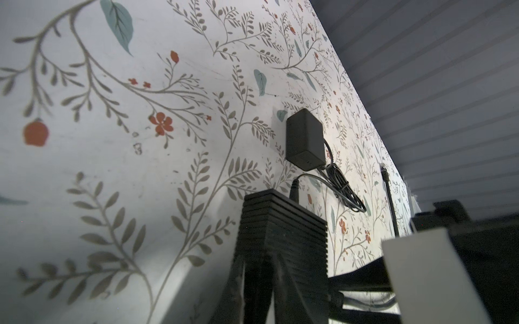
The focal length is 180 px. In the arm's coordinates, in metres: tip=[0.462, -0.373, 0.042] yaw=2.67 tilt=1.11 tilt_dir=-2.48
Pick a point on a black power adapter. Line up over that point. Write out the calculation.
Black power adapter: at (304, 139)
Going straight down, the gripper lands at: (258, 267)
Offset right in the picture ≈ 0.056 m
Offset up in the picture ≈ 0.096 m
Picture right, in the arm's axes = (cos(yaw), sin(yaw)) = (cos(2.67), sin(2.67)) = (-0.891, 0.454)
Picture up, in the arm's axes = (-sin(yaw), cos(yaw)) = (-0.454, -0.891)
Move = offset right × picture right + offset up × picture up = 0.056 × (-0.891, 0.454) + 0.096 × (-0.454, -0.891) = (-0.093, -0.060) m
Target = tip + move = (0.462, -0.373) + (-0.093, -0.060) = (0.369, -0.433) m
Distance to move = √((-0.093)² + (-0.060)²) = 0.111 m
Lined up already (within 0.02 m)? 0.111 ≥ 0.02, so no
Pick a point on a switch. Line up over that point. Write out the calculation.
Switch: at (283, 224)
Going straight down, the gripper lands at: (258, 267)
Offset right in the picture ≈ 0.015 m
Offset up in the picture ≈ 0.021 m
Picture right, in the arm's axes = (cos(yaw), sin(yaw)) = (cos(2.67), sin(2.67)) = (-0.891, 0.454)
Picture up, in the arm's axes = (-sin(yaw), cos(yaw)) = (-0.454, -0.891)
Move = offset right × picture right + offset up × picture up = 0.015 × (-0.891, 0.454) + 0.021 × (-0.454, -0.891) = (-0.023, -0.012) m
Target = tip + move = (0.462, -0.373) + (-0.023, -0.012) = (0.439, -0.385) m
Distance to move = √((-0.023)² + (-0.012)²) = 0.026 m
Lined up already (within 0.02 m)? 0.026 ≥ 0.02, so no
